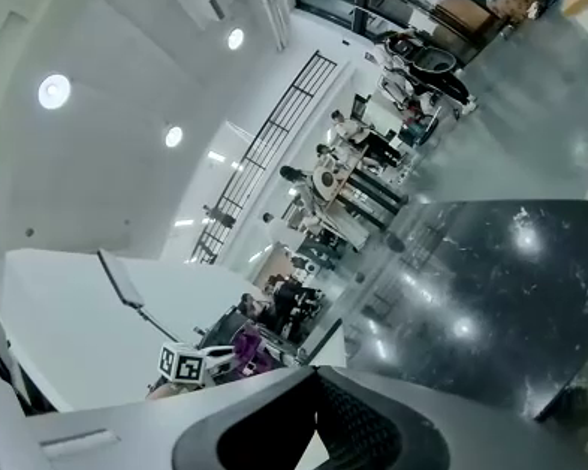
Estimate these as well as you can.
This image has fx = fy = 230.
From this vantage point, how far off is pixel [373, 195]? 2.36 meters
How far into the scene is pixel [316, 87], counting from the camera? 5.69 meters
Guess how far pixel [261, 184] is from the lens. 6.17 meters
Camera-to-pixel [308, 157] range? 5.97 meters
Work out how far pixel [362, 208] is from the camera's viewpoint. 2.74 meters
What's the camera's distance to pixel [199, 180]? 6.33 meters
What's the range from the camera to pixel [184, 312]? 2.66 meters
